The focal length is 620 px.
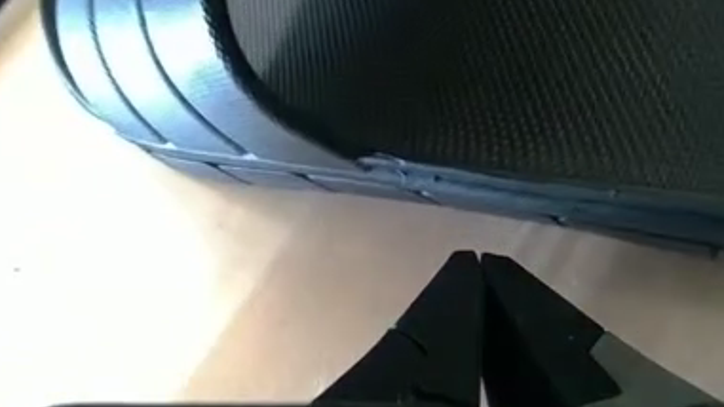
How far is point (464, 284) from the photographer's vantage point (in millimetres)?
88

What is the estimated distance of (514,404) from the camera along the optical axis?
0.08m

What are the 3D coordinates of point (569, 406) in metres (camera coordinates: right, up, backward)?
(0.020, -0.020, -0.059)

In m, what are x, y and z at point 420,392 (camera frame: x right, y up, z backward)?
(0.006, -0.018, -0.060)

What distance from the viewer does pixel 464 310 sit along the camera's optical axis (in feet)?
0.26

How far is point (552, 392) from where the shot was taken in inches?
2.50

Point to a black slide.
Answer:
[580,19]

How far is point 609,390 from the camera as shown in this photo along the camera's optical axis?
5.9 cm

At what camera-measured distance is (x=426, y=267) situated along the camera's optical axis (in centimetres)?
13.5

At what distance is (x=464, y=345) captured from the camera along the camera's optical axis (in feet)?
0.23

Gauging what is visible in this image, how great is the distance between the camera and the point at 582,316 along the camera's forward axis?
0.08 m
